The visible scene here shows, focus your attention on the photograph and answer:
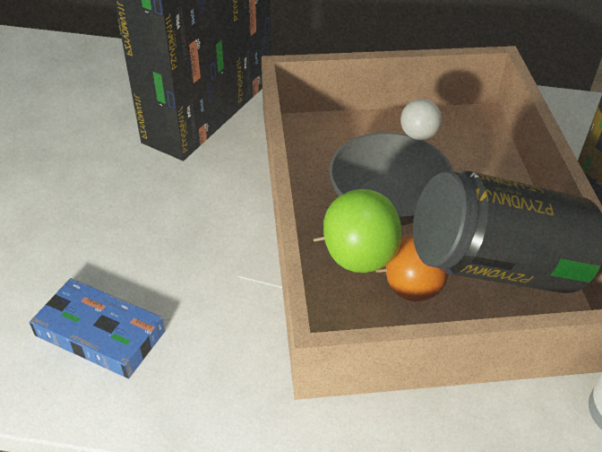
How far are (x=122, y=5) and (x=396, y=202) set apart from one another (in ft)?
1.106

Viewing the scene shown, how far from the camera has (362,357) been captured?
1.934 feet

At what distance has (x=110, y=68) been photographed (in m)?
0.959

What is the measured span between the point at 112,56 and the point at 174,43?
274 millimetres

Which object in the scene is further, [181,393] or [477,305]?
[477,305]

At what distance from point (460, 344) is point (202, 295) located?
9.86 inches

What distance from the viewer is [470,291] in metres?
0.705

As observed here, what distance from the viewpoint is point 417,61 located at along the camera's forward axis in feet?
2.809

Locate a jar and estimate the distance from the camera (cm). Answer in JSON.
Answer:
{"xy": [509, 232], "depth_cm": 59.2}

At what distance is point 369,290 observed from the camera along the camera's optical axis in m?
0.704

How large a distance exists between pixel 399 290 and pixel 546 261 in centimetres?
13.2

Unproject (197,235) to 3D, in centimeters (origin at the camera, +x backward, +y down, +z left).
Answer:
(-75.8, 1.0, 10.5)

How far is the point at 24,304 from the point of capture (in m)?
0.695

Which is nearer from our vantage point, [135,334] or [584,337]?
[584,337]

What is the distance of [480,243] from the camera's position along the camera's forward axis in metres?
0.587

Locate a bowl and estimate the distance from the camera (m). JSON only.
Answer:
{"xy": [388, 169], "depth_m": 0.808}

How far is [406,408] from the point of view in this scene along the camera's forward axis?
0.623 m

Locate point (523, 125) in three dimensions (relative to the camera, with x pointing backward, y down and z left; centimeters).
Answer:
(-82.6, -11.3, -25.0)

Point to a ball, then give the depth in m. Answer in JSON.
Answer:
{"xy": [421, 119], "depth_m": 0.761}
